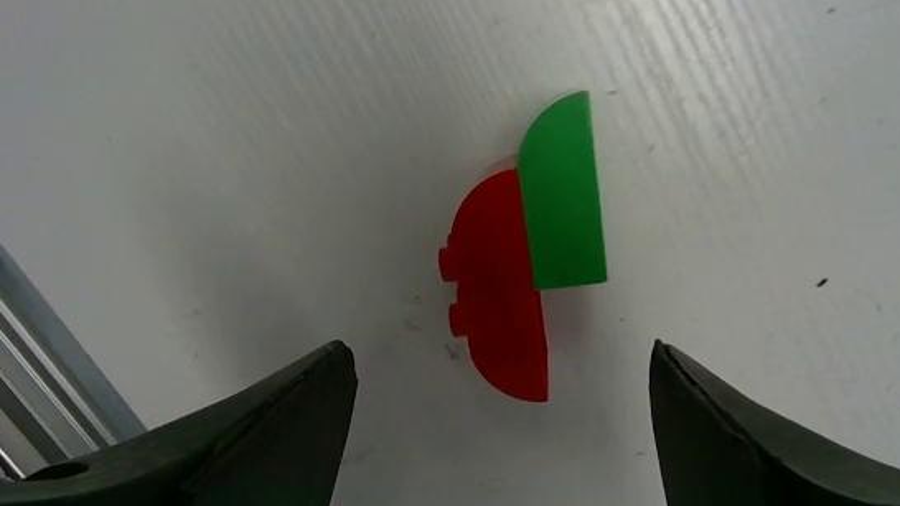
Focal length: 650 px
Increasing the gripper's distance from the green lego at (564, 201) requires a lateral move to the left.
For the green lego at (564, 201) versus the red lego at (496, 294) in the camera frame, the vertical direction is up.
